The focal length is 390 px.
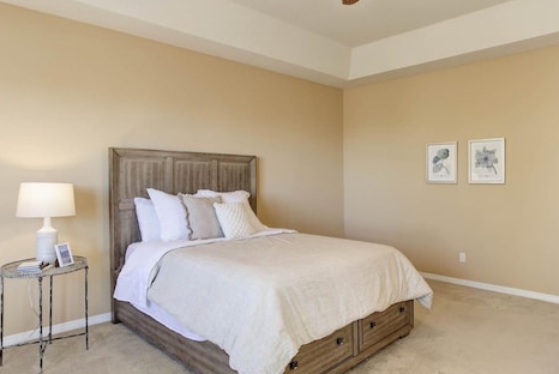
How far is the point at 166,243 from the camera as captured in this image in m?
3.33

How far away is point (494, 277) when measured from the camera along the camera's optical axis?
4.36 m

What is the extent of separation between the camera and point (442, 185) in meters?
4.80

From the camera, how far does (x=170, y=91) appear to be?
411 cm

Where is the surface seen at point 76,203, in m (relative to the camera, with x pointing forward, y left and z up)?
(3.59, 1.75, -0.13)

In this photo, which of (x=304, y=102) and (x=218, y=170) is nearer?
(x=218, y=170)

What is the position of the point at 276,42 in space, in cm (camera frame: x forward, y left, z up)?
(438, 3, 163)

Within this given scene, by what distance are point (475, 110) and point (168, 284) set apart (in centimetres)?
381

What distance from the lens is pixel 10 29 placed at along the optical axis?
3.22m

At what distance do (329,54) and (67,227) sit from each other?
3.47m

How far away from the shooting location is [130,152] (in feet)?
12.4

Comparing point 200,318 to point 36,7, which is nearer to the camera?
point 200,318

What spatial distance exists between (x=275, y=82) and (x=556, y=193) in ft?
11.3

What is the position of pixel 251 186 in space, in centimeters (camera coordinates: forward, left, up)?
(472, 32, 1)

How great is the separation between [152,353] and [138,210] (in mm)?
1232

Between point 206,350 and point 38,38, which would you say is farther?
point 38,38

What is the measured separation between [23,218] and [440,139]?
172 inches

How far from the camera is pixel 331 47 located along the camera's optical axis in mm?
4946

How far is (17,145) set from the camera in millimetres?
3280

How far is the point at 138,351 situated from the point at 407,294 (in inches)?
81.3

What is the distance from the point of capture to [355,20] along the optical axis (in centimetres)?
425

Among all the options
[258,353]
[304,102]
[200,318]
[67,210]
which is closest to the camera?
[258,353]

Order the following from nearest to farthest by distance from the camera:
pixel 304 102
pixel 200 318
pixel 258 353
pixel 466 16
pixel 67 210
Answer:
pixel 258 353, pixel 200 318, pixel 67 210, pixel 466 16, pixel 304 102
